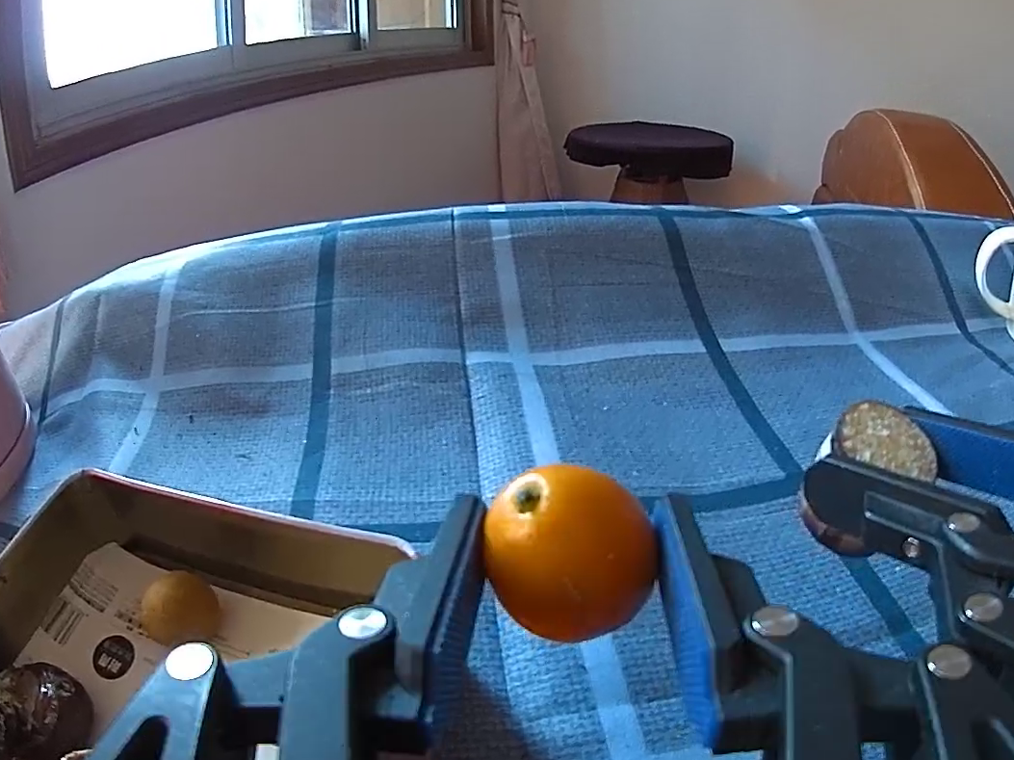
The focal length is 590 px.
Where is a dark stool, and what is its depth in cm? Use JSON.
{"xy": [649, 156], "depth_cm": 186.0}
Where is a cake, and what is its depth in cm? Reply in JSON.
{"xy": [885, 440], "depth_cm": 14.0}
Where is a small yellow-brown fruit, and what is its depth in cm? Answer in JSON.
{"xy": [180, 606], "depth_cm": 14.4}
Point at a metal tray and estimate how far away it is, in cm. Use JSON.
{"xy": [221, 522], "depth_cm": 15.5}
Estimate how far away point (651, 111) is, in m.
2.267
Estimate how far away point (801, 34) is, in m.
1.915
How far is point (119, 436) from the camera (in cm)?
23.5
